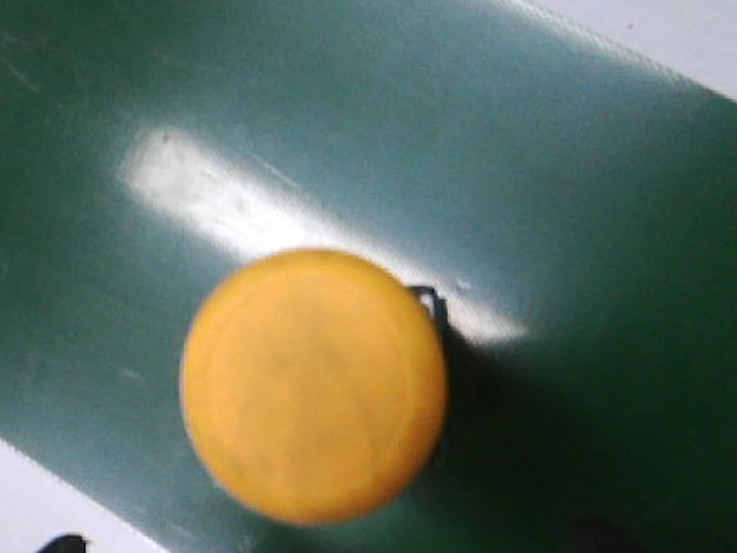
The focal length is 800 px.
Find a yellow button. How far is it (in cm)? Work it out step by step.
Pixel: (315, 382)
Endpoints: (314, 250), (314, 524)
Size in the image = 524 − 250 = 274 px
Physical size ≈ 3.7 cm
Distance from the camera = focal length × physical size ÷ size in the image = 800 × 3.7 ÷ 274 = 10.8 cm
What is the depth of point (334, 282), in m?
0.108
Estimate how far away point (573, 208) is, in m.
0.175
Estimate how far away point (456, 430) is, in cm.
18.1
